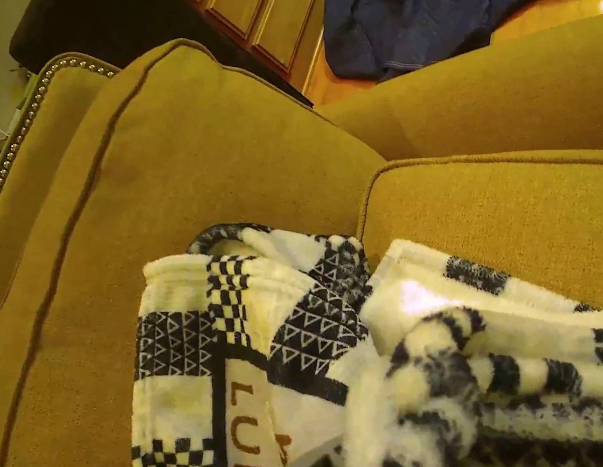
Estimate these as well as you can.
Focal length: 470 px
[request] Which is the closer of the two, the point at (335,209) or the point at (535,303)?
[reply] the point at (535,303)
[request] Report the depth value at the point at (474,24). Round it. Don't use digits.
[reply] one hundred thirty-seven centimetres
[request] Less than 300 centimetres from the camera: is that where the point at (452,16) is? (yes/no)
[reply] yes
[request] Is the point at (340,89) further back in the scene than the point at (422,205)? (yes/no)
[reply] yes
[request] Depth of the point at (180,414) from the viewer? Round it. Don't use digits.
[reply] thirty-four centimetres
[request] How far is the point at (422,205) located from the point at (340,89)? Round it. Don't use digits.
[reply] one hundred fifty-three centimetres
